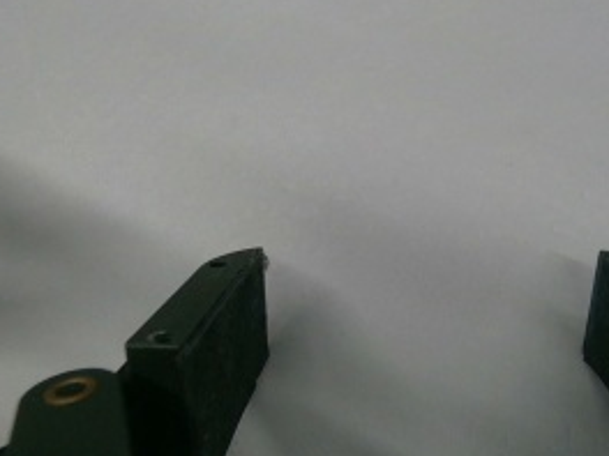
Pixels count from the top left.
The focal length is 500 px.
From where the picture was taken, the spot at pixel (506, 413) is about 9.2 centimeters away.
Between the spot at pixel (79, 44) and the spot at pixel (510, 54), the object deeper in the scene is the spot at pixel (79, 44).
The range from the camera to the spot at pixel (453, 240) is 11.4 centimeters.
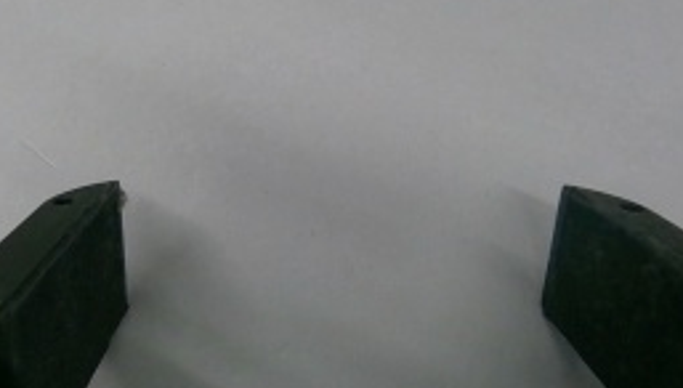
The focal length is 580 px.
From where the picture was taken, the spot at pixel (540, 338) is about 10.4 centimeters away.
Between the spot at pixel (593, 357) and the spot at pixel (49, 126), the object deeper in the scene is the spot at pixel (49, 126).
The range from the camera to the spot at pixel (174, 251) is 10.5 centimeters.
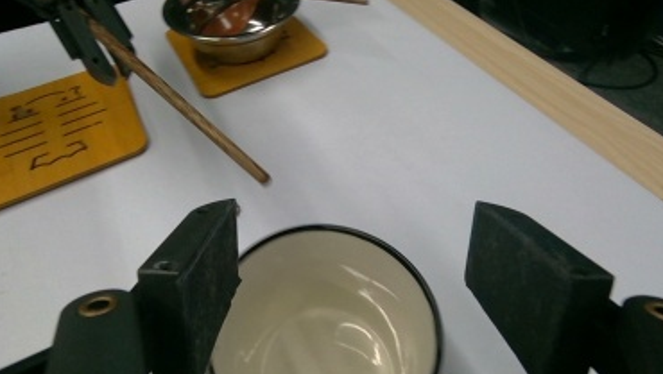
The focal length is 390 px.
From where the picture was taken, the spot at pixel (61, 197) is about 30.1 centimeters away.
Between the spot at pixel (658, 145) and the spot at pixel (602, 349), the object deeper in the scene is the spot at pixel (658, 145).
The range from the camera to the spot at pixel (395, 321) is 17.7 centimeters.
